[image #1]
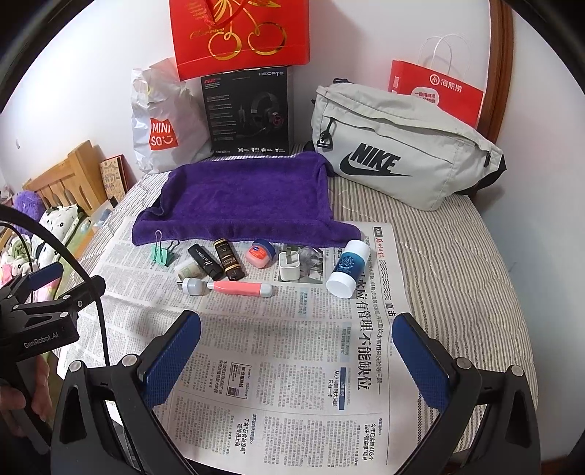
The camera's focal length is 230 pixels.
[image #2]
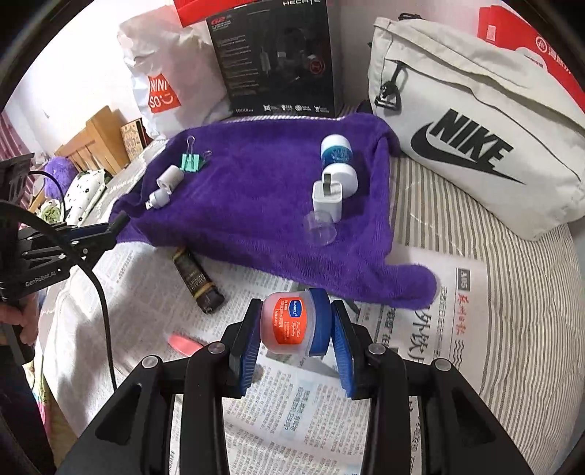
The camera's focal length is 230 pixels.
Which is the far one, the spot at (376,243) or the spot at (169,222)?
The spot at (169,222).
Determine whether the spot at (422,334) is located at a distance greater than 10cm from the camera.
Yes.
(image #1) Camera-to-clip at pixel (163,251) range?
31.5cm.
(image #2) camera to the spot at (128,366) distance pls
15.1cm.
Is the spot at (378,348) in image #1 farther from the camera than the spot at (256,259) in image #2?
Yes.
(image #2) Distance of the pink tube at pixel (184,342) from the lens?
15.8cm.
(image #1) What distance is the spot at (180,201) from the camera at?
42.2cm.
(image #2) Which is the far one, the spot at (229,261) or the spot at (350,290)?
The spot at (229,261).
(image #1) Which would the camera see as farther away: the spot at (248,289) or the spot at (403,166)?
The spot at (403,166).
